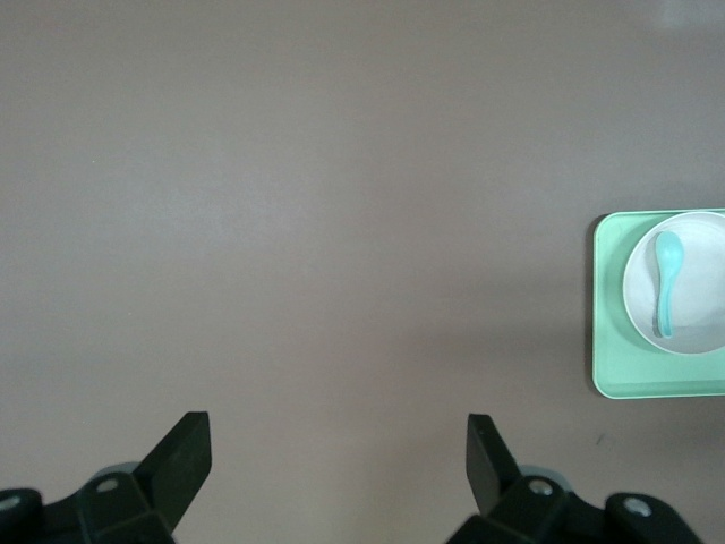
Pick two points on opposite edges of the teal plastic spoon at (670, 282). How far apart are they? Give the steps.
True span ≈ 14.5 cm
Edge pixels: (670, 231), (670, 337)
Span in the image = 337 − 231 = 106 px
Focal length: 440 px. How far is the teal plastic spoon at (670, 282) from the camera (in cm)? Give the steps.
Distance = focal length × true span / span in the image = 440 × 14.5 / 106 = 60.2 cm
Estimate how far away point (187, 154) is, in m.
0.601
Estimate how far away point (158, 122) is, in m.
0.595
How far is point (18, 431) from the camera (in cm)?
62.9
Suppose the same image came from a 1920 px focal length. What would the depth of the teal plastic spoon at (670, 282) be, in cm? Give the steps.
Distance = focal length × true span / span in the image = 1920 × 14.5 / 106 = 262.6 cm
